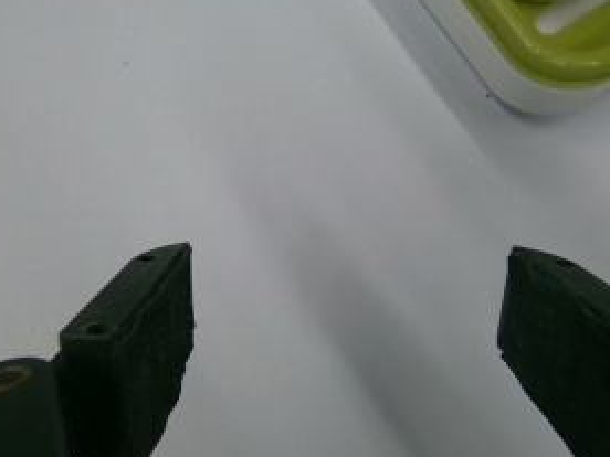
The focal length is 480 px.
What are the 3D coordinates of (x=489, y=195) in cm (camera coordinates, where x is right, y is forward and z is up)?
(6.3, 16.5, 1.1)

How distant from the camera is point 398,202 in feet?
0.551

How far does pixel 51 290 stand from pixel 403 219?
13.1 cm

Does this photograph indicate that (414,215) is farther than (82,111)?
No

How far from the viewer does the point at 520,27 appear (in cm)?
13.9

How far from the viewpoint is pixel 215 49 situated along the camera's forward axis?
18.5cm

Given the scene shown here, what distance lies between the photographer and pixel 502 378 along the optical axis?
0.155 metres

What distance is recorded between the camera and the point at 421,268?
16.3 cm

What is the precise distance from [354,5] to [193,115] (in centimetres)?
7.4

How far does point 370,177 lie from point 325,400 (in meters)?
0.078

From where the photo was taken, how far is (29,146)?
0.187 m

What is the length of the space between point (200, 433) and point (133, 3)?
0.167 m

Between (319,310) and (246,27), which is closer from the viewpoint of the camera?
(319,310)

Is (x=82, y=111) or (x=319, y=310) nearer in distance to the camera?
(x=319, y=310)

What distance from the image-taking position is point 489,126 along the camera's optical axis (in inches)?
6.67

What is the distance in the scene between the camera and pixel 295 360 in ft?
0.532

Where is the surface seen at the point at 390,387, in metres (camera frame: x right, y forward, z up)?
(0.028, 0.158, -0.053)

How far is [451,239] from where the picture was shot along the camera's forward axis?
164mm

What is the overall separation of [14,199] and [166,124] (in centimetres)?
6.6

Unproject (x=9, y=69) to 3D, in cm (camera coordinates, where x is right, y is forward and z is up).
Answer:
(-12.0, 19.4, 6.5)
